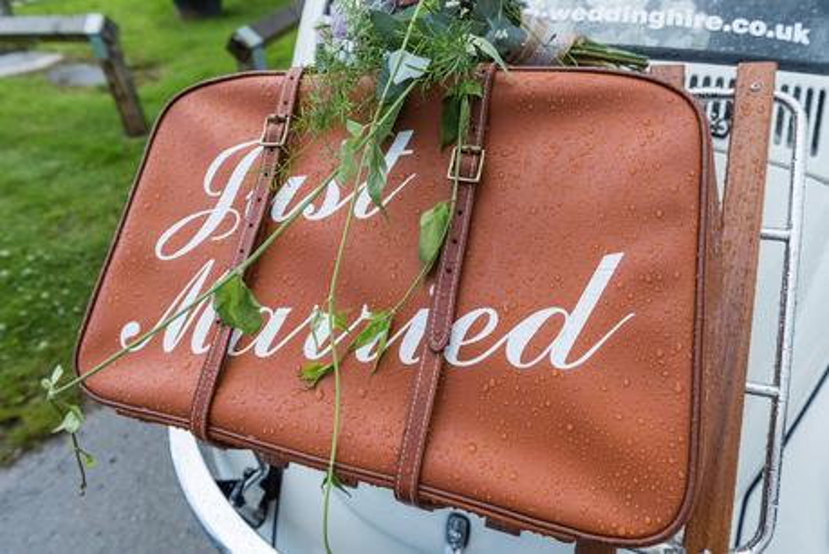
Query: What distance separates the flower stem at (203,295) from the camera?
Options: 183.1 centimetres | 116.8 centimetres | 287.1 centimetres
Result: 116.8 centimetres
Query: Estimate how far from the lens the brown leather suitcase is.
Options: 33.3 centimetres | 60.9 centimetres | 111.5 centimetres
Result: 111.5 centimetres
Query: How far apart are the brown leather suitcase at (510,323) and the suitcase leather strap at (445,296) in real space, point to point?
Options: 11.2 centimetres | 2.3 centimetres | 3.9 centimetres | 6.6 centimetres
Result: 6.6 centimetres
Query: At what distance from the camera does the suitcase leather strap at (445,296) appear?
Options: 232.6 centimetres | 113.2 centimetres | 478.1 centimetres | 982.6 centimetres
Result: 113.2 centimetres
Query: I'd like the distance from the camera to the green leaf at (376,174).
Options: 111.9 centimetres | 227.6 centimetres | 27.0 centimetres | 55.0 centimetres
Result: 111.9 centimetres
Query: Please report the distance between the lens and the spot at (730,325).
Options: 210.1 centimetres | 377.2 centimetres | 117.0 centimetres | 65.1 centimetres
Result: 117.0 centimetres
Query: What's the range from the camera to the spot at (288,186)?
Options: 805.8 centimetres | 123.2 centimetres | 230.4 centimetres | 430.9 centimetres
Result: 123.2 centimetres
